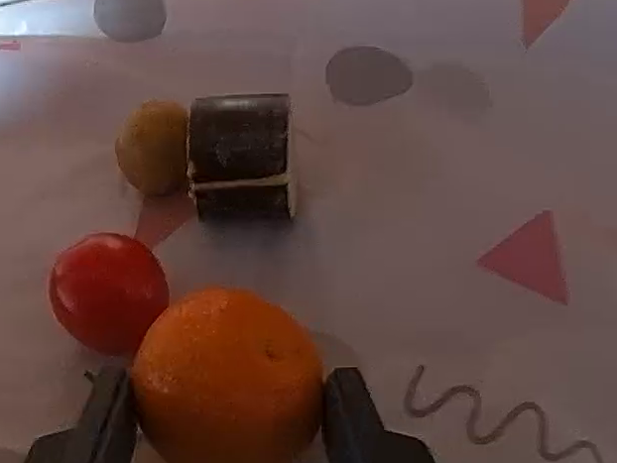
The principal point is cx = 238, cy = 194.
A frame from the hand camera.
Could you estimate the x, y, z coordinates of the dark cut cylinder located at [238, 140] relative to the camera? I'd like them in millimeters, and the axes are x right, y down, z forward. 3, -20, 152
